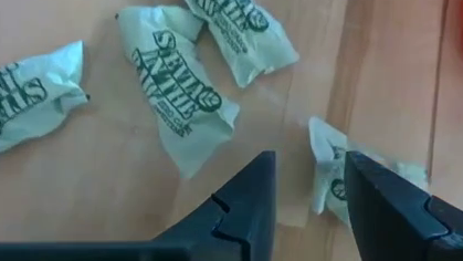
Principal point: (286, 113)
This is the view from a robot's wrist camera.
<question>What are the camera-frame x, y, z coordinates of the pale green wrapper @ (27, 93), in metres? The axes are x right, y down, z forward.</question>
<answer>(-0.071, -0.004, 0.098)</answer>
